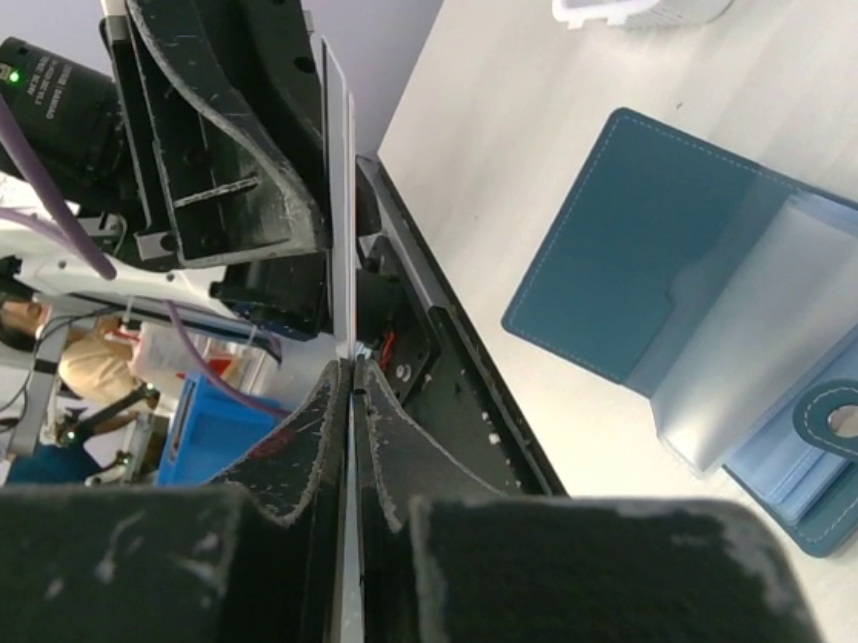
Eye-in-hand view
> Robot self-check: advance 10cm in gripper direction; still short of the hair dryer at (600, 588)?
I can't see the hair dryer here.
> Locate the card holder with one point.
(661, 277)
